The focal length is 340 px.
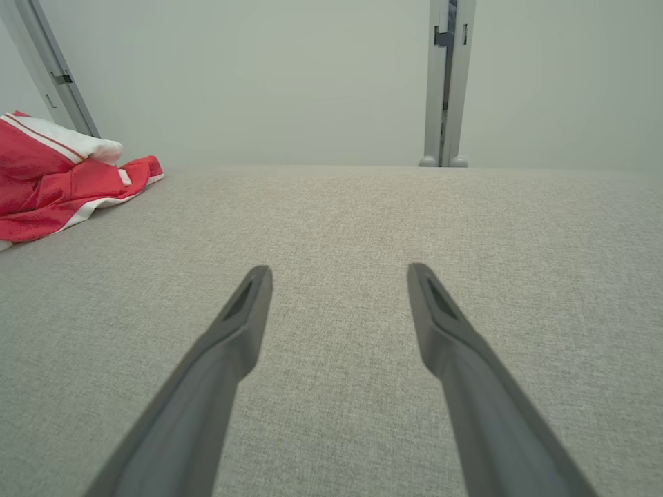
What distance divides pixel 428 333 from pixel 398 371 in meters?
0.14

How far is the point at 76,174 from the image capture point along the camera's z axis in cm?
41.4

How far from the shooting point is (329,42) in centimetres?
72.8

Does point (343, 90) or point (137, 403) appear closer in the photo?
point (137, 403)

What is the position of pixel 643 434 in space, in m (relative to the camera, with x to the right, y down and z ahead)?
(0.158, 0.094, 0.167)

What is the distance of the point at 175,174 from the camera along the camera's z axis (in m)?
0.53

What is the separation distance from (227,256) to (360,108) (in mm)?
605

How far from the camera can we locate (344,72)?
0.76 meters

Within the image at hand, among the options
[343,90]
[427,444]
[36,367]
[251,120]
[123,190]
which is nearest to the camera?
[427,444]

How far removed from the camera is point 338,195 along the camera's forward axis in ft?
1.30

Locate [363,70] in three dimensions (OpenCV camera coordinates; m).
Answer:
(0.071, -0.393, 0.745)

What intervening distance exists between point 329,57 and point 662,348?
0.76 m

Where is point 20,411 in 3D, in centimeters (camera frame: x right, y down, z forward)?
(-21.7, 11.4, 22.4)

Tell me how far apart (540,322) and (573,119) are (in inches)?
25.71

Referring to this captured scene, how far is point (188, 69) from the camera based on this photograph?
839 mm

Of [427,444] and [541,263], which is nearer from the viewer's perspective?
[427,444]

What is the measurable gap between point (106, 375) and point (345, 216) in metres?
0.24

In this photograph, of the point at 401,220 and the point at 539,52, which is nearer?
the point at 401,220

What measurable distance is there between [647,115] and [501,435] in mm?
858

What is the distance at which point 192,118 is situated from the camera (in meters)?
0.92

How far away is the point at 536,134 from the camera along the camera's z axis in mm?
716

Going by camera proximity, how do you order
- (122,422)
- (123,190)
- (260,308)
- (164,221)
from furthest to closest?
(123,190), (164,221), (122,422), (260,308)

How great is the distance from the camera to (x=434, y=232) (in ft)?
1.02
